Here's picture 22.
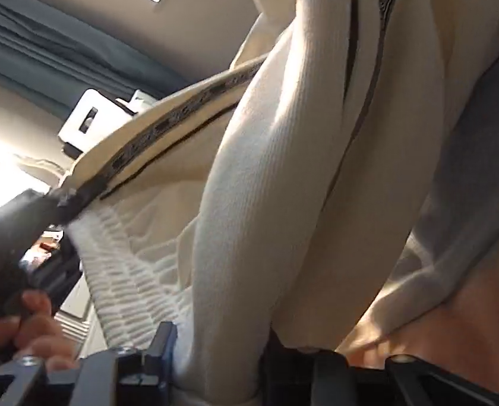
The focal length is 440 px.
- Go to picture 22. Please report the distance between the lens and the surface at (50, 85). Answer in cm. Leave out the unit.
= 194.0
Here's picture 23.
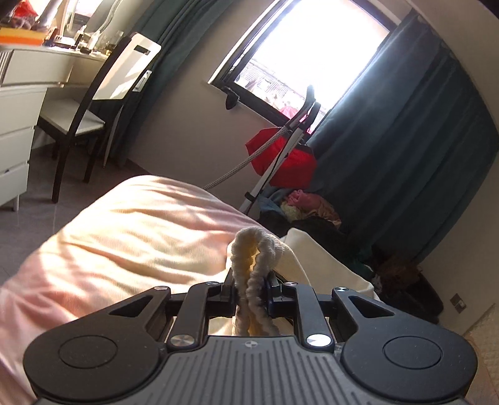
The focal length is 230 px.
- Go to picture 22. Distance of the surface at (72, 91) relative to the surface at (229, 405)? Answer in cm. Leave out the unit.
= 212.5
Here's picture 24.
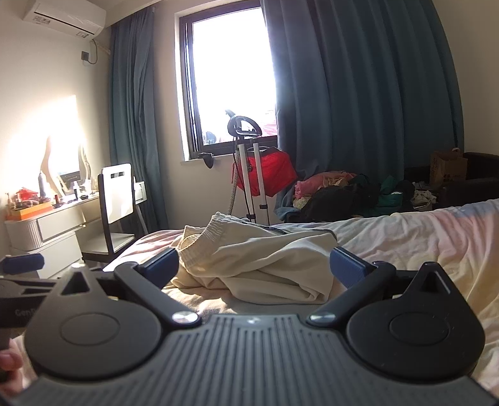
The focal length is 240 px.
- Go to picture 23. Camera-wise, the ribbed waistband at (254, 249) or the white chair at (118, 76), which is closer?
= ribbed waistband
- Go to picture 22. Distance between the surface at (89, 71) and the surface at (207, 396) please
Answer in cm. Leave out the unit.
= 204.0
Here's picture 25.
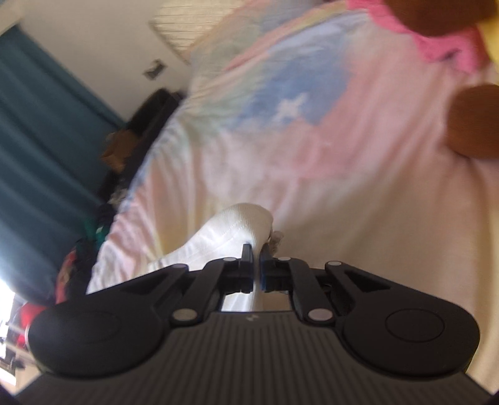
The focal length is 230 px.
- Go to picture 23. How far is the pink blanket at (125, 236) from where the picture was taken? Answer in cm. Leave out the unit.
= 30.0
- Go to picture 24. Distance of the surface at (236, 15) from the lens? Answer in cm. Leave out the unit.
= 161.4
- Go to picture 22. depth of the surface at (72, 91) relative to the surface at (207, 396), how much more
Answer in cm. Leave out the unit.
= 186.2
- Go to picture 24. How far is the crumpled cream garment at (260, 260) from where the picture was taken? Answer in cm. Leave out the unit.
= 44.7
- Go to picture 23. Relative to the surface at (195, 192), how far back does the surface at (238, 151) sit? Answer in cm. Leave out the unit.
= 106.2
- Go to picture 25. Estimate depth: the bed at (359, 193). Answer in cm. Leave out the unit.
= 19.7
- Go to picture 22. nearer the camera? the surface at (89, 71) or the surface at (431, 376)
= surface at (431, 376)
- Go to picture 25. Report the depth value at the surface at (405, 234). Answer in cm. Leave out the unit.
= 15.0
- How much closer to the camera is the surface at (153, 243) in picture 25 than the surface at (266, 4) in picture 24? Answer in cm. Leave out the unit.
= 97.1
